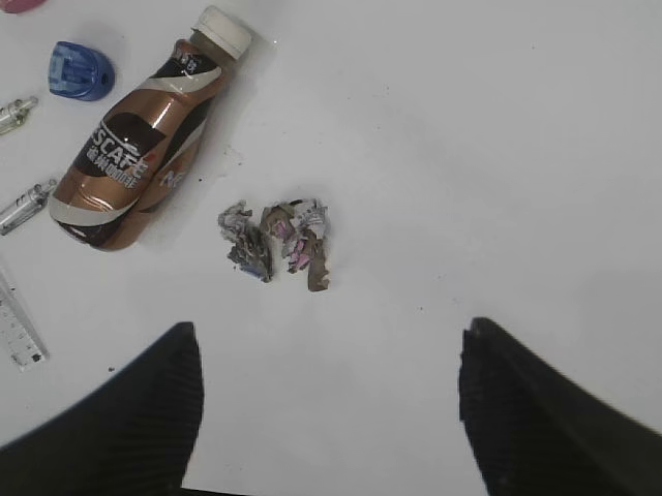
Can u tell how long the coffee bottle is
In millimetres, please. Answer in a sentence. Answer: Measured along its longest side, the coffee bottle is about 165 millimetres.
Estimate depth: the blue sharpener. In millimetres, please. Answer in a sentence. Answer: From the lens, the blue sharpener is about 343 millimetres away.
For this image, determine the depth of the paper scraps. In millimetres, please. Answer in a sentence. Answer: Judging by eye, the paper scraps are 327 millimetres from the camera.
